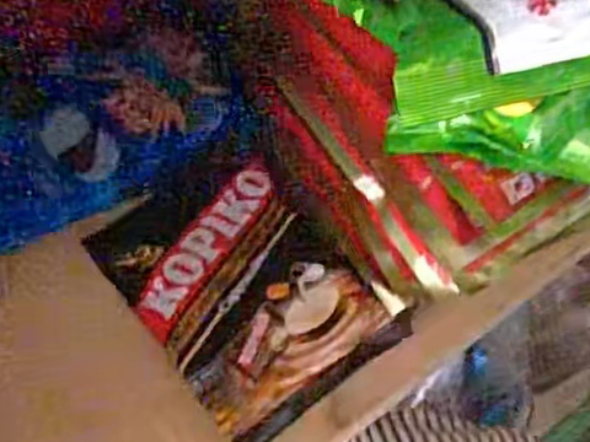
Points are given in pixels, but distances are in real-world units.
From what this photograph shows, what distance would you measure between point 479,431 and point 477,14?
35.8 centimetres

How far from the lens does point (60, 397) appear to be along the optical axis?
67.9cm

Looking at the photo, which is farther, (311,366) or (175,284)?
(175,284)

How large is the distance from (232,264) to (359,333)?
104mm

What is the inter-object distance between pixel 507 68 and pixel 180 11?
33.5 centimetres

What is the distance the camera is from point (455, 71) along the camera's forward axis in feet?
1.113

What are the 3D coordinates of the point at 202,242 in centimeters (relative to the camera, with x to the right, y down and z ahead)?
(-5.9, 1.4, 56.9)

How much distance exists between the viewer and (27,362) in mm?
675

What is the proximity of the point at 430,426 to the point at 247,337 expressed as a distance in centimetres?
16.9

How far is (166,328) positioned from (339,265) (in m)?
0.119

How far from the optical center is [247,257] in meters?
0.554

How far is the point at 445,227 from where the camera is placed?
0.446 metres

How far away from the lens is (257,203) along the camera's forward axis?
0.576 meters

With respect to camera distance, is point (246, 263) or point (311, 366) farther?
point (246, 263)

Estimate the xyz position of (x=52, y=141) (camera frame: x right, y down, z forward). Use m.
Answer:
(-0.170, -0.059, 0.620)

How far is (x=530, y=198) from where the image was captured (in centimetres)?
42.6

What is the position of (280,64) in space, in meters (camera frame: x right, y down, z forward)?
(-0.006, -0.120, 0.602)

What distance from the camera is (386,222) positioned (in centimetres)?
48.6

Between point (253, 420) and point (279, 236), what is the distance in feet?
0.423

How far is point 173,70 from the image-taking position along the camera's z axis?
2.024ft
